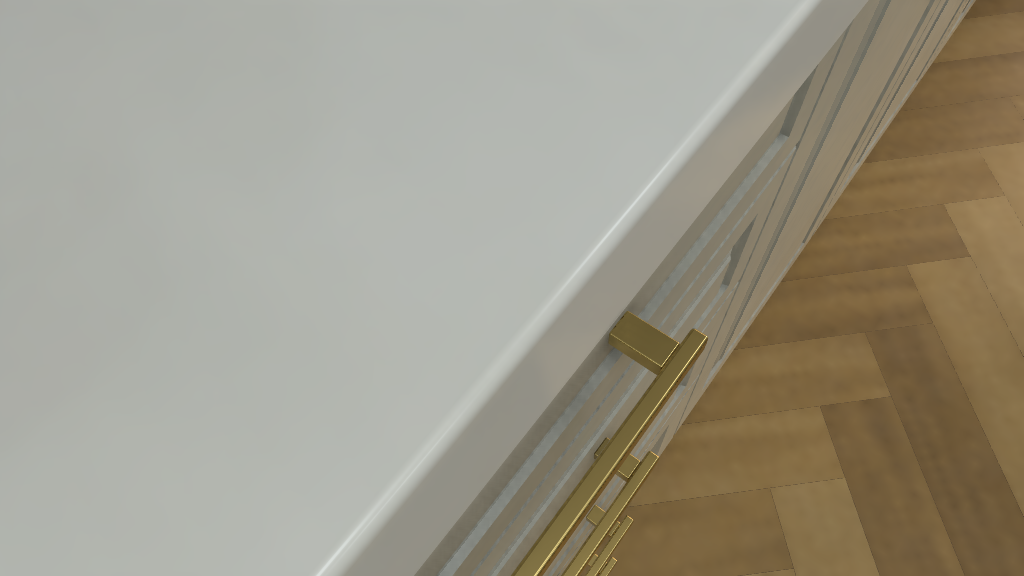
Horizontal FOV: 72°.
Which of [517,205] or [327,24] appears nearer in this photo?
[517,205]

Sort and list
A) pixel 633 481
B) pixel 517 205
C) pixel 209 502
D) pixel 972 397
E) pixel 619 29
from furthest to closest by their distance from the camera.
pixel 972 397
pixel 633 481
pixel 619 29
pixel 517 205
pixel 209 502

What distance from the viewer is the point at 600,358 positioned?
0.305m

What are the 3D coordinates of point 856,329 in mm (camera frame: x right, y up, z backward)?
(553, -67, -1133)

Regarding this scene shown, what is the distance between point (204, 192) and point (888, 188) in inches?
52.57

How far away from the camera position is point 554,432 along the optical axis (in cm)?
32.2

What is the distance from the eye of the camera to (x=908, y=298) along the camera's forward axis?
3.788ft

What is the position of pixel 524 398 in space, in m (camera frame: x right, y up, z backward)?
(0.003, -0.025, -0.162)

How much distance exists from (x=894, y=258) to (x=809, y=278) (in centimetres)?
15.1

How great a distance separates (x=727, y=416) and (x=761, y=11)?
966mm

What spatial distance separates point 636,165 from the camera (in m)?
0.164

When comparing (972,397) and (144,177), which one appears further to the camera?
(972,397)

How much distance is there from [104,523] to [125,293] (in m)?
0.050

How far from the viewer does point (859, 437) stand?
1.048m

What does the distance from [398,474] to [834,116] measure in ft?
1.650

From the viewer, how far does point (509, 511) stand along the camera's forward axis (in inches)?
12.67

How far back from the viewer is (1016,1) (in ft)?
4.842

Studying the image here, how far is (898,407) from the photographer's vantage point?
3.498 ft

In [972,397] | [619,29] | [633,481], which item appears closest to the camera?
[619,29]

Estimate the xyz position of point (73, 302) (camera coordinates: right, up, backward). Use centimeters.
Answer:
(-9.6, -0.3, -15.5)

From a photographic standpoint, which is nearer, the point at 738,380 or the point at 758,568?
the point at 758,568

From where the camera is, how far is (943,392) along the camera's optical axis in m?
1.073

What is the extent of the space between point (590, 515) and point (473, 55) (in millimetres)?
492
